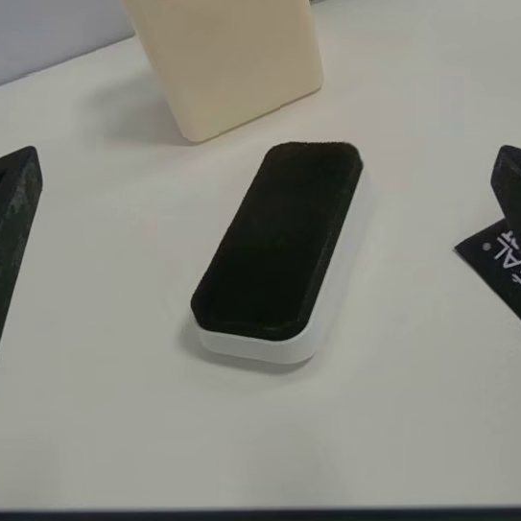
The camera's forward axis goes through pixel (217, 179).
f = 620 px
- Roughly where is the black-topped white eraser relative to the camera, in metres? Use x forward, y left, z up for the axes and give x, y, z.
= (0.274, -0.024, -0.048)
